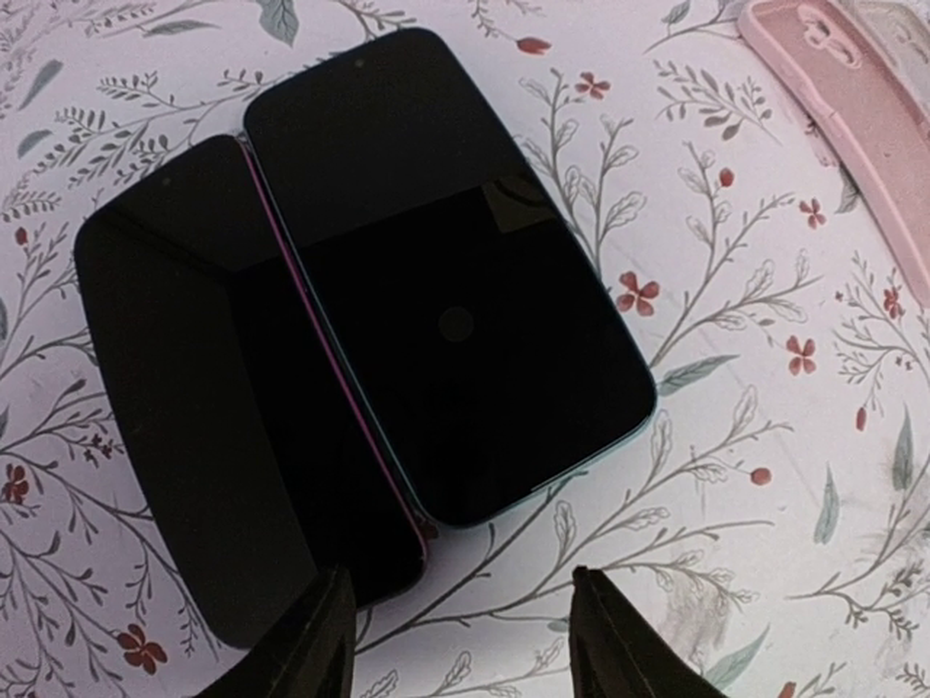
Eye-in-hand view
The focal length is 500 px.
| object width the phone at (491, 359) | 71 mm |
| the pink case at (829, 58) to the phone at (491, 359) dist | 210 mm |
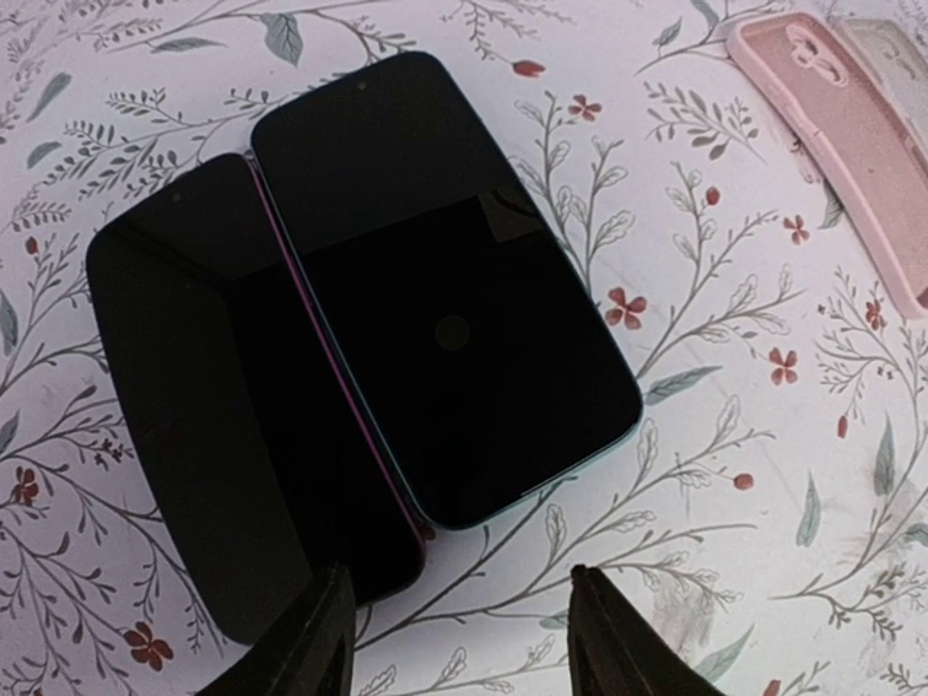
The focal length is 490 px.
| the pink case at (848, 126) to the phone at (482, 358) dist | 203 mm |
